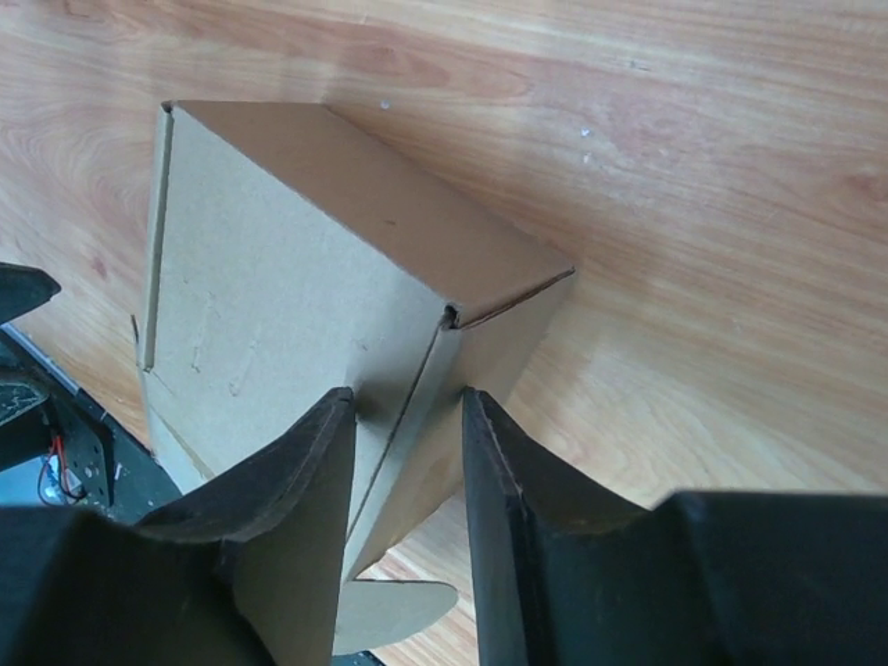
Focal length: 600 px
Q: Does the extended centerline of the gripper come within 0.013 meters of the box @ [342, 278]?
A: No.
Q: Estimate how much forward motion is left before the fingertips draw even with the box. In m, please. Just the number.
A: 0.016
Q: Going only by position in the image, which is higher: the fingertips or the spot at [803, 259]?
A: The spot at [803, 259].
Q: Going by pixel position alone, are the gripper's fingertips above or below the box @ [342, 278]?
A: Below.
